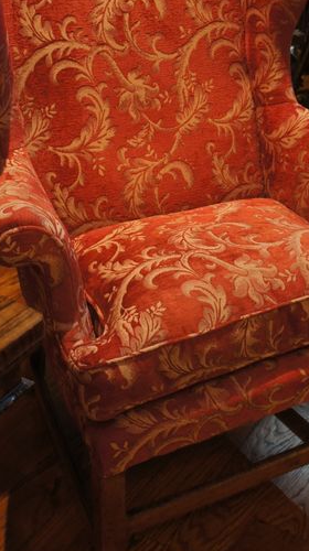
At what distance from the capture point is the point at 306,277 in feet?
4.55

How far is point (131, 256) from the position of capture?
1475mm

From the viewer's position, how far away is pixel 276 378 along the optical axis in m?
1.40

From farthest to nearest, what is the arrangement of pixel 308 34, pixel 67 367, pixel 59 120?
pixel 308 34, pixel 59 120, pixel 67 367

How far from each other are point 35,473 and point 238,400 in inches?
20.0

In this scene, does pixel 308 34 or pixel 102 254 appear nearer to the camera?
pixel 102 254

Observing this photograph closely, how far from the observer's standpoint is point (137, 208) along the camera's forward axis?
5.51ft

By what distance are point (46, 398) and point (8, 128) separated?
0.54 m

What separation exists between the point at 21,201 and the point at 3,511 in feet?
2.07

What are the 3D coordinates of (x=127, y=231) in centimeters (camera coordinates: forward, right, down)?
(158, -5, -8)

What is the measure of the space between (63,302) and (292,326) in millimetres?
370

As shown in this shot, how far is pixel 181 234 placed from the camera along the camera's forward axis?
1532 mm

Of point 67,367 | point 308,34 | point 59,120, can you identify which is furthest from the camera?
point 308,34

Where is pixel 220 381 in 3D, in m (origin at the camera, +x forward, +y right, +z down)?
(1.37, 0.11, 0.17)

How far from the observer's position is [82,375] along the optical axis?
4.16 feet

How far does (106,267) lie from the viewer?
1.48m

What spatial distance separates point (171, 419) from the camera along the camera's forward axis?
4.39ft

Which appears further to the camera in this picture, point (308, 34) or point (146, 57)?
point (308, 34)

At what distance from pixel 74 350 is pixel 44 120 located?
19.5 inches

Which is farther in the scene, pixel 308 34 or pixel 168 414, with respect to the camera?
pixel 308 34

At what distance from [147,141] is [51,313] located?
1.60 feet

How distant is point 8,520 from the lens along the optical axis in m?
1.58

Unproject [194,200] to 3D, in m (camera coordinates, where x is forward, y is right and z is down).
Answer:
(1.73, 0.08, -0.15)
